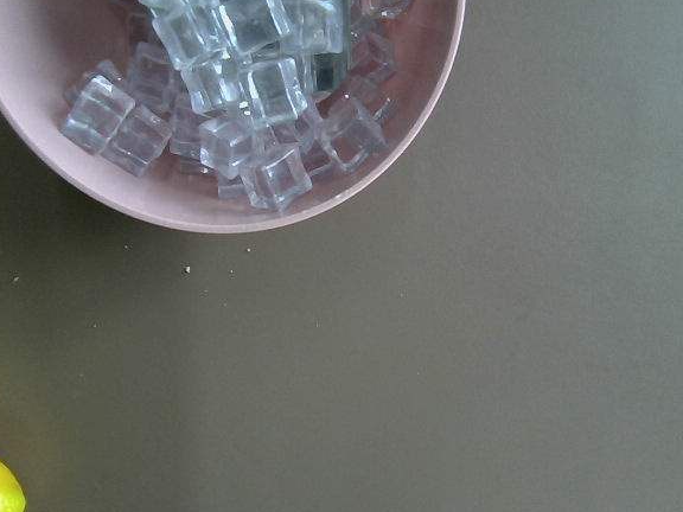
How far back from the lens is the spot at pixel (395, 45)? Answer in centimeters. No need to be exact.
28 centimeters
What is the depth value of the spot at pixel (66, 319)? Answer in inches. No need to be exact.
13 inches
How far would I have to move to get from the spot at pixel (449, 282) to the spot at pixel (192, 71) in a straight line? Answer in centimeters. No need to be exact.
20 centimeters
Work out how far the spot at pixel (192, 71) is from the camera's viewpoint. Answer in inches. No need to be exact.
9 inches
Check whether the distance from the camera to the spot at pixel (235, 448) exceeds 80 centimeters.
No
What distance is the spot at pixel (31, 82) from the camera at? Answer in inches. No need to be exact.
9 inches
